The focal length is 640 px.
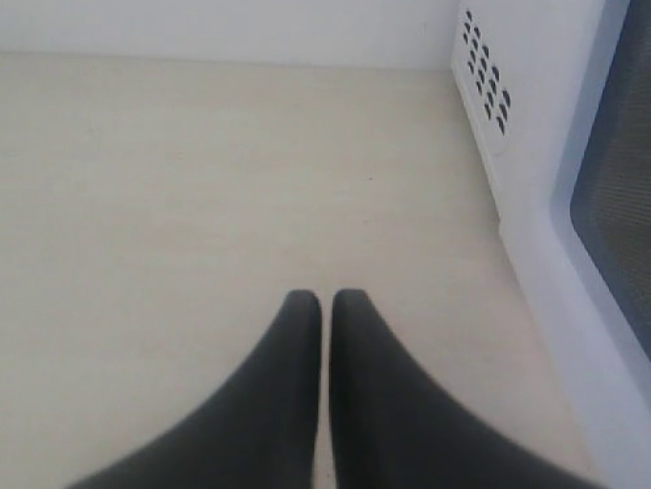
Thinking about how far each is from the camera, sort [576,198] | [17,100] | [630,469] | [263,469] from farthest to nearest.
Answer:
[17,100] > [576,198] > [630,469] > [263,469]

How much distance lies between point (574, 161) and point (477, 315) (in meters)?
0.11

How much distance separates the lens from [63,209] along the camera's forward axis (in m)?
0.45

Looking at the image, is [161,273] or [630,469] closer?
[630,469]

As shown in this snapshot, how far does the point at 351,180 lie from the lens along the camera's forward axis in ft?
1.60

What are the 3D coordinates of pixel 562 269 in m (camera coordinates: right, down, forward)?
(0.119, 0.012, 0.325)

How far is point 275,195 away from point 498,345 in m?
0.19

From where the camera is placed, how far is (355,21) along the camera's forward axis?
1.978 feet

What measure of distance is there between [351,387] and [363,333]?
0.047ft

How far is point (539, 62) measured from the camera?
1.182ft

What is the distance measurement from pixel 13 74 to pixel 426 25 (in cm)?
40.1

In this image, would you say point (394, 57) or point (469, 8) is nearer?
point (469, 8)

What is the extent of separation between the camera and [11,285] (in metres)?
0.39

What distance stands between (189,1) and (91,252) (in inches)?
11.87

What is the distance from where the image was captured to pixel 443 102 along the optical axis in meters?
0.59

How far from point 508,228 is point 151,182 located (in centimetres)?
25.8

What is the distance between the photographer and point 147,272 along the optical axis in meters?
0.40

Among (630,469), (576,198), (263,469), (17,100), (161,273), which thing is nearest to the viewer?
(263,469)

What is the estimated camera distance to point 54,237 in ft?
1.40

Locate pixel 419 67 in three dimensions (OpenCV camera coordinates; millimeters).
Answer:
(94, -176, 632)

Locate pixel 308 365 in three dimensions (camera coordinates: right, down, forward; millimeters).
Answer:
(-2, 16, 90)

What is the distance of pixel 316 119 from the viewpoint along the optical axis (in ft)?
1.84

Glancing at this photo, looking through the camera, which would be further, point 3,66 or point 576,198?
point 3,66
